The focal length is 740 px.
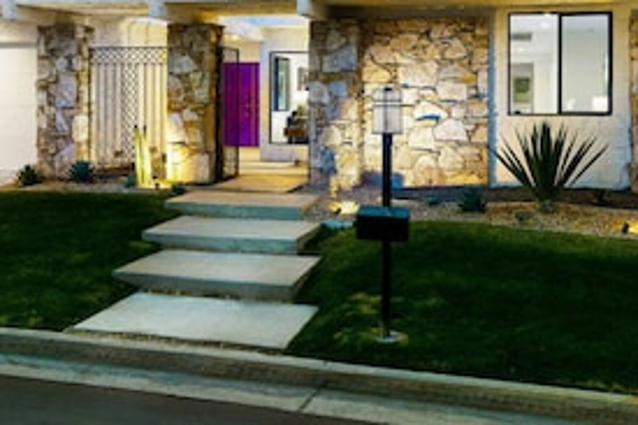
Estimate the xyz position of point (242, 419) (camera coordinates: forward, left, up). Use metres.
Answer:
(5.55, 0.52, -1.41)

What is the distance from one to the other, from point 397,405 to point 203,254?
4363mm

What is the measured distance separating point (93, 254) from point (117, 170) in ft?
20.0

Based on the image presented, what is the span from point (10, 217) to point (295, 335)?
20.7ft

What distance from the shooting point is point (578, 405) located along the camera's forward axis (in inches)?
218

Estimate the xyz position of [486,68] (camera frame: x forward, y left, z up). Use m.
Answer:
(12.53, -2.91, 2.50)

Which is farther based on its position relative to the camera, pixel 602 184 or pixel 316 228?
pixel 602 184

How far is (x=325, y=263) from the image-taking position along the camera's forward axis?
902cm

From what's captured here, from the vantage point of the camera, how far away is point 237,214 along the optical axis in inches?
433

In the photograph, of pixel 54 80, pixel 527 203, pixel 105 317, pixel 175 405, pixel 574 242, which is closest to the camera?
pixel 175 405

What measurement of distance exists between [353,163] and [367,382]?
6891 millimetres

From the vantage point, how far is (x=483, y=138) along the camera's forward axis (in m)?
12.7

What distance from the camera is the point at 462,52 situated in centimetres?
1254

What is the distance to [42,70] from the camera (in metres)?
14.3

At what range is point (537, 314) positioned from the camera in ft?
23.1

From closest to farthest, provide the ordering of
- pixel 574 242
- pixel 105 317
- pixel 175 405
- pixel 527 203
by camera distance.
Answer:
pixel 175 405
pixel 105 317
pixel 574 242
pixel 527 203

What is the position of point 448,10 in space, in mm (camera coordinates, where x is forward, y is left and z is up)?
(12388, -2254, 3487)

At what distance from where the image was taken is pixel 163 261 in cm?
920

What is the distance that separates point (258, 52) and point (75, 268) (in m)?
11.6

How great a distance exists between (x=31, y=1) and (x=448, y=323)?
10.1m

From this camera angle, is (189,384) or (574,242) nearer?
(189,384)

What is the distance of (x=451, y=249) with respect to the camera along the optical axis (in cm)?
907
